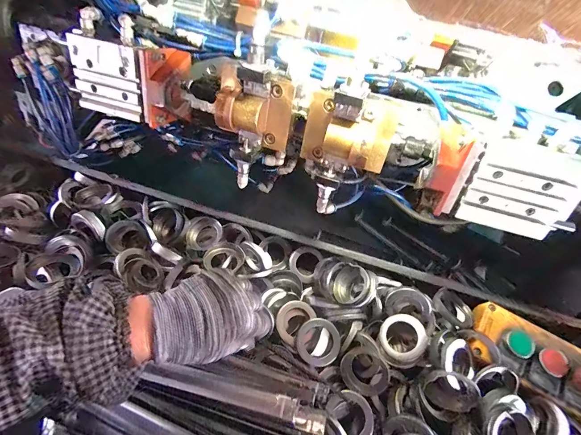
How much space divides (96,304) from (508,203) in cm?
38.9

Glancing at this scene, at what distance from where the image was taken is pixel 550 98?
39.3 centimetres

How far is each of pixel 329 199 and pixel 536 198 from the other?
207 millimetres

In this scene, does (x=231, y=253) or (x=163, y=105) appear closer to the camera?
(x=163, y=105)

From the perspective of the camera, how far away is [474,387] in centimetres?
33.6

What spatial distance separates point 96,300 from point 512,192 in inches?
15.37

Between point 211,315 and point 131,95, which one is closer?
point 211,315

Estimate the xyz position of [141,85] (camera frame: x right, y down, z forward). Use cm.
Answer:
(-17.4, -15.4, 36.3)

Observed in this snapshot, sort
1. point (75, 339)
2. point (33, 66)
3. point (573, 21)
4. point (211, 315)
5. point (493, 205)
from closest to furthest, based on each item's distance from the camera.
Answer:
point (573, 21)
point (75, 339)
point (211, 315)
point (493, 205)
point (33, 66)

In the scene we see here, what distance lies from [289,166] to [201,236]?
0.177 meters

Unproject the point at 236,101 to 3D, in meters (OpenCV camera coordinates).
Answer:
(-0.060, -0.129, 0.347)

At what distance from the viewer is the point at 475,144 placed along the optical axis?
292 millimetres

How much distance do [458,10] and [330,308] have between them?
317mm

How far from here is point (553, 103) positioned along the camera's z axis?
39.3cm

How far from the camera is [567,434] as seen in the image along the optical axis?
0.314 m

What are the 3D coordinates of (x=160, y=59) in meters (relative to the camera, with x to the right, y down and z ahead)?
(-0.149, -0.182, 0.358)

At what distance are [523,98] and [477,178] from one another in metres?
0.188

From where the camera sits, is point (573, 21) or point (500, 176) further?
point (500, 176)

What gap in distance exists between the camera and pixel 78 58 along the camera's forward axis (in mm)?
367

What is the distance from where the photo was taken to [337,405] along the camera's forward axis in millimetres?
338

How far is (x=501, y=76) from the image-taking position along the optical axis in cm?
40.8

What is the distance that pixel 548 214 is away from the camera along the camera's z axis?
307 mm

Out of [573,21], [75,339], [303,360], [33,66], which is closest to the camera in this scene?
[573,21]
